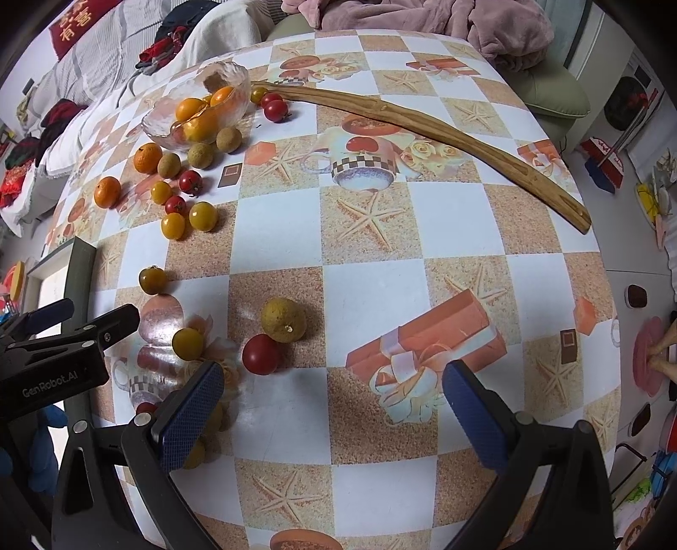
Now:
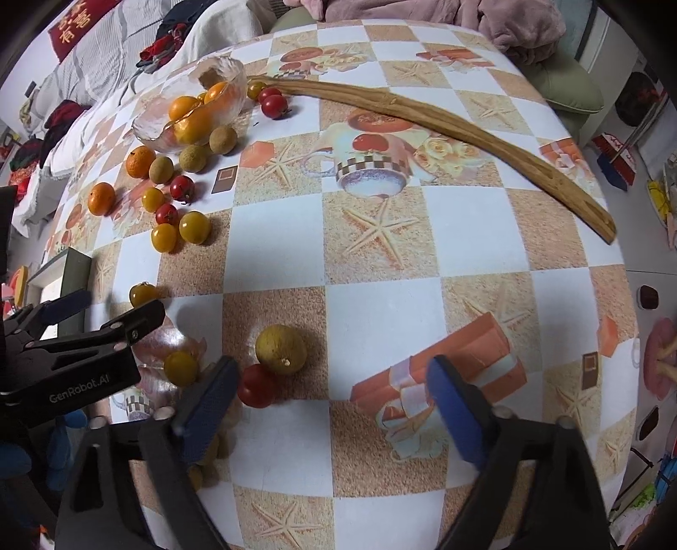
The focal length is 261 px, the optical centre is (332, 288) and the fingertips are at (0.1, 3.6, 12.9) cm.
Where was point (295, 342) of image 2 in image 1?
[298, 311]
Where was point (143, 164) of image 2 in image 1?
[150, 160]
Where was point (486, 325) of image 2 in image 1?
[466, 301]
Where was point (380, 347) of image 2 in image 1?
[372, 319]
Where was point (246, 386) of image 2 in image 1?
[252, 352]
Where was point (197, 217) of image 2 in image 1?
[206, 207]
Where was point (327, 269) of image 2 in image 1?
[324, 252]
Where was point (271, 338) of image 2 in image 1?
[276, 307]
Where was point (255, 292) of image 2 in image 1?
[260, 273]
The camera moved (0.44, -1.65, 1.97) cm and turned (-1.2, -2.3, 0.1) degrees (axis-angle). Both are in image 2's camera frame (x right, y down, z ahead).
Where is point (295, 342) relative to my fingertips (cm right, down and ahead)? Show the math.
In image 1: (298, 311)
Lens distortion: small
Without the rotation = (298, 311) rotated by (1.2, 2.3, -0.1) degrees = (309, 305)
Parallax in y = 305 − 342 = -37 px
Pixels from centre = 305 − 288 = 17 px
Depth = (focal length × move down − pixels from centre × move ahead) ÷ parallax = (261 × (-1.65) − 17 × 1.97) ÷ (-37) = (-430.65 − 33.49) ÷ (-37) = -464.14 ÷ (-37) = 12.5 cm
Right of the camera = (x − centre x) × depth ÷ focal length = (295 − 332) × 12.5 ÷ 261 = -1.8 cm
Down from the camera = (y − centre y) × depth ÷ focal length = (342 − 288) × 12.5 ÷ 261 = 2.6 cm
Offset = (right, down, depth) − fingertips = (-1.8, 2.6, 12.5) − (0.1, 3.6, 12.9) = (-1.9, -1.0, -0.4) cm
Between the fingers? maybe
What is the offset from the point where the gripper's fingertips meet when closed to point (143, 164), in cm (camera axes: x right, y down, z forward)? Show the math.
In image 1: (150, 160)
Lens distortion: too large to triangulate
Depth ≈ 18.9 cm
Right of the camera ≈ -19.1 cm
Down from the camera ≈ -12.6 cm
Offset = (right, down, depth) − fingertips = (-19.1, -12.6, 18.9) − (0.1, 3.6, 12.9) = (-19.2, -16.2, 6.0) cm
Between the fingers? no
